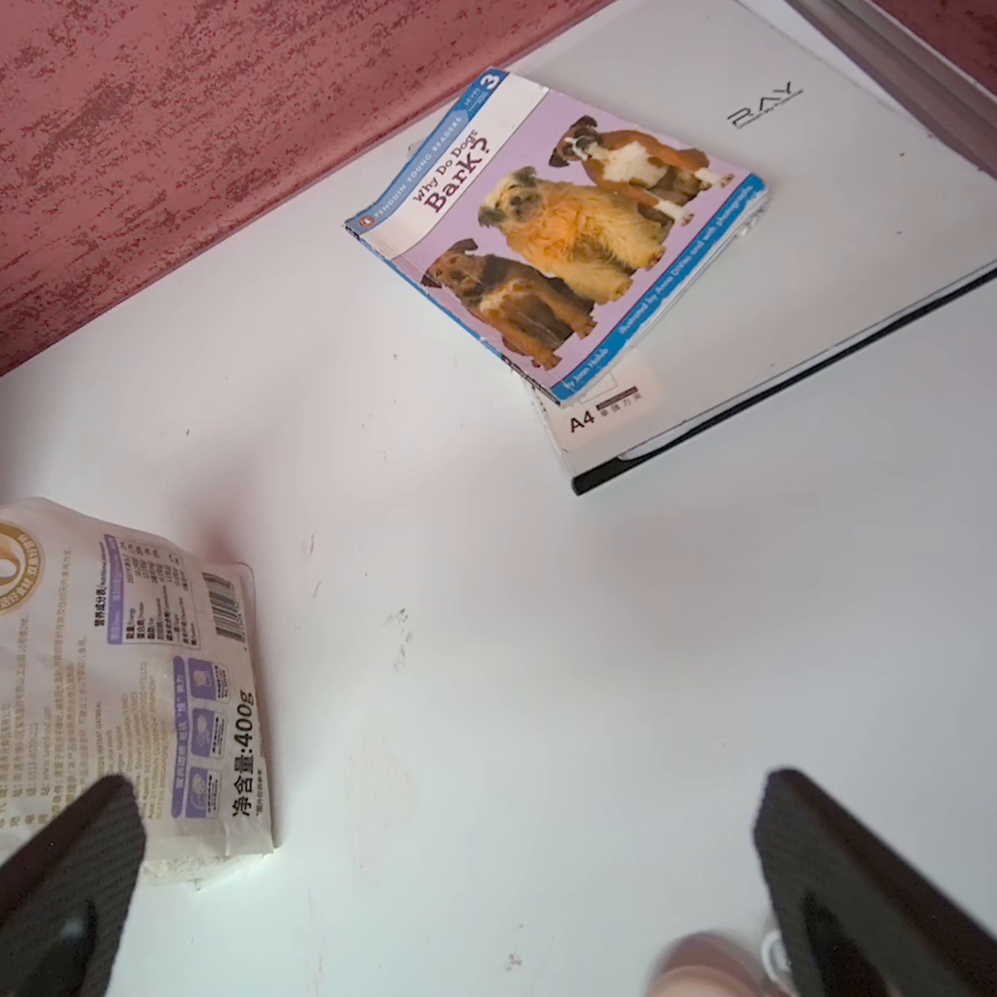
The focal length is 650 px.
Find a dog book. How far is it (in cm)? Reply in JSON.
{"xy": [550, 218], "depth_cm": 38.9}
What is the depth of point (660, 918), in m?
0.245
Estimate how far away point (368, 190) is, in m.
0.529
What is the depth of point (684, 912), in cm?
24.3
